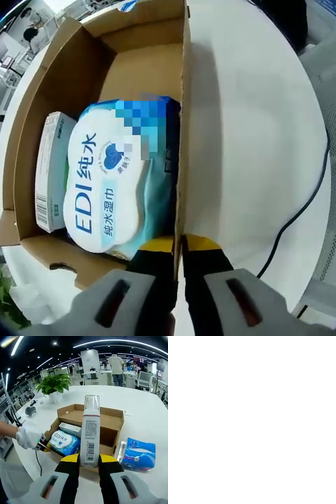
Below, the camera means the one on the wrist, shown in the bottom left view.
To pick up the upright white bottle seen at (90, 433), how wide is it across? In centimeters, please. 2.6 cm.
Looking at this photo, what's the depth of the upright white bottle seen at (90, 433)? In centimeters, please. 10.3 cm.
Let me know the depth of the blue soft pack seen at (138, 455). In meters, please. 0.176 m.
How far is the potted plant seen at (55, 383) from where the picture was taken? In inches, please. 22.9 in.
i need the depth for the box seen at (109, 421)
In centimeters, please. 30.4 cm.
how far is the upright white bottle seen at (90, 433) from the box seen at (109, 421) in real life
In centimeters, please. 22.2 cm.
